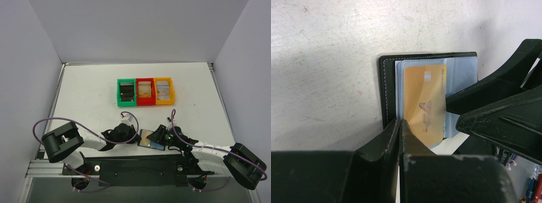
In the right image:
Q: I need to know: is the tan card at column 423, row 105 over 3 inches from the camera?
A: yes
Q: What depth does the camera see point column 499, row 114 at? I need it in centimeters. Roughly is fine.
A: ~13 centimeters
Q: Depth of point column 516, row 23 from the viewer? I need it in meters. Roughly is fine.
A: ~0.32 meters
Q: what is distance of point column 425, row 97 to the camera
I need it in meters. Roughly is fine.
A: ~0.16 meters
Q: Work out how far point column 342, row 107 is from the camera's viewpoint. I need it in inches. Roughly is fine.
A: ~5 inches
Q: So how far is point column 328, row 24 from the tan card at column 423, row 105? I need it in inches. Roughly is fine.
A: ~4 inches
